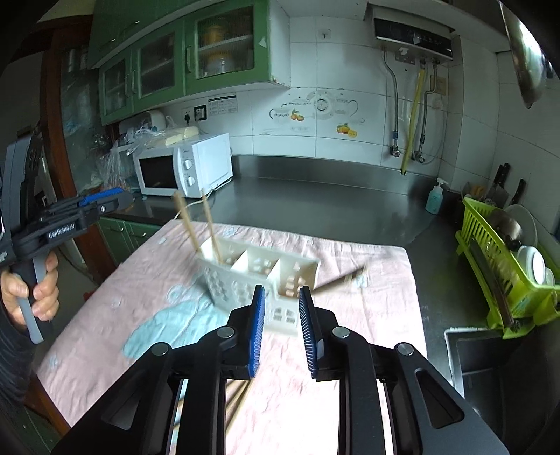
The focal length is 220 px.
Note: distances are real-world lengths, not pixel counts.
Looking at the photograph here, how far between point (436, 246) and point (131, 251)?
141.7cm

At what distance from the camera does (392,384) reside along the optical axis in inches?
2.26

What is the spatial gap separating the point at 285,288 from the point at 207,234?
375mm

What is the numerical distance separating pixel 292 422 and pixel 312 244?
1.457ft

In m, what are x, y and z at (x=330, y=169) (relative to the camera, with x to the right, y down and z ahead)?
(0.254, -0.338, 1.009)

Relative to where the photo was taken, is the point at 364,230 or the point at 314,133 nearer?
the point at 364,230

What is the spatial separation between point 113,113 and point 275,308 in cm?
132.0

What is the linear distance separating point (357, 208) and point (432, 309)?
50.0 cm

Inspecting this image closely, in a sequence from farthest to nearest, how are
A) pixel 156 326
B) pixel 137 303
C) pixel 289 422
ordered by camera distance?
pixel 137 303 → pixel 156 326 → pixel 289 422

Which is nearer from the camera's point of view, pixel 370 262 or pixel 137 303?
pixel 137 303

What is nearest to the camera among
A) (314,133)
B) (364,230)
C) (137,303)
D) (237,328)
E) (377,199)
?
(237,328)

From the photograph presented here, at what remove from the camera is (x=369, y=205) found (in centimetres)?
83.2

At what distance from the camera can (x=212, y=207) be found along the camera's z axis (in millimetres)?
823

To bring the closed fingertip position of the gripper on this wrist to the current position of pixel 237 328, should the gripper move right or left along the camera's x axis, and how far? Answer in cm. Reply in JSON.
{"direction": "left", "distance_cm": 1.9}

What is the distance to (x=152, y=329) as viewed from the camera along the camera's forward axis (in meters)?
0.355

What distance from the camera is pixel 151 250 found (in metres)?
0.574

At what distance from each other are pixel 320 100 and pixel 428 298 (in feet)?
3.001

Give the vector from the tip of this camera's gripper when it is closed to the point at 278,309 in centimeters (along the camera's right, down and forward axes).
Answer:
(-0.2, 7.3, 19.1)

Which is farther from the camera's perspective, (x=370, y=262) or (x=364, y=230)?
(x=364, y=230)

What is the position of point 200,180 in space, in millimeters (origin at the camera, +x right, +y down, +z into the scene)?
(-334, -246, 844)

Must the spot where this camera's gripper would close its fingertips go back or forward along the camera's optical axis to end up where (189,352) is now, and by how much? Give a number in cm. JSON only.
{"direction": "back", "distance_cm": 5.9}

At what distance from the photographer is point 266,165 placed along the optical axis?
42.78 inches

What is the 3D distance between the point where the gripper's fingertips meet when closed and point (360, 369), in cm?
7.6

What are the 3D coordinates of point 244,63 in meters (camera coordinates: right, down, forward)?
(-0.137, -0.696, 0.639)

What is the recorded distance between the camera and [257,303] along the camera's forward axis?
0.335 ft

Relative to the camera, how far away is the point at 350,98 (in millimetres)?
803

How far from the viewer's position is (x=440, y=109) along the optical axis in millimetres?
658
